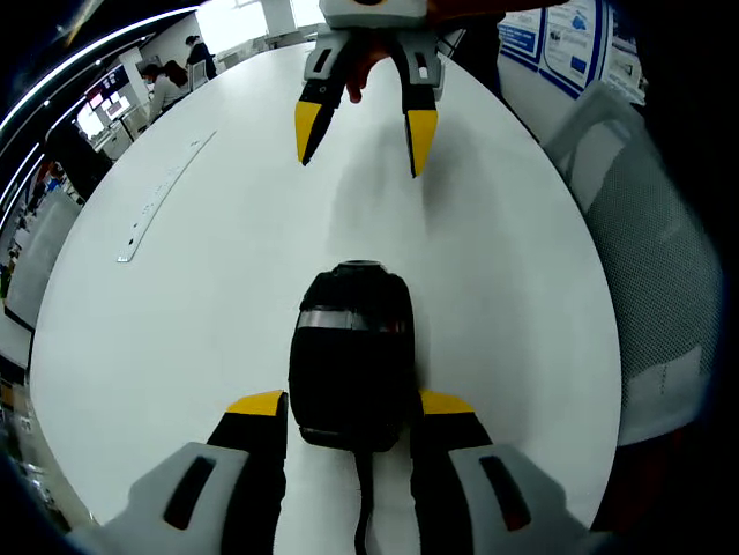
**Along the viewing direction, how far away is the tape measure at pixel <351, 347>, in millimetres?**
I'd say 77mm.

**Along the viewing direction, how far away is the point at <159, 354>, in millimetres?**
I'd say 159mm.

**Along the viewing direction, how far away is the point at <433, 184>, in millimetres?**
I'd say 227mm.

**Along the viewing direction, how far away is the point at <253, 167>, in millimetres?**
I'd say 261mm.

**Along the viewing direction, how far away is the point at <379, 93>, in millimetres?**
I'd say 360mm.

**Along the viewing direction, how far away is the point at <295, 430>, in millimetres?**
I'd say 137mm.

